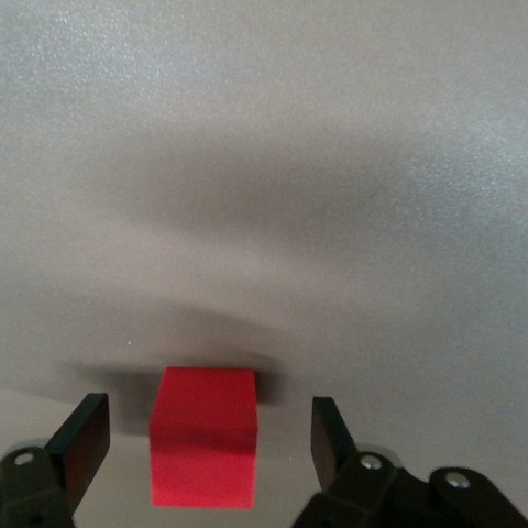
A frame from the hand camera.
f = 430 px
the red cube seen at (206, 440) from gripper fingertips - 3.5 cm
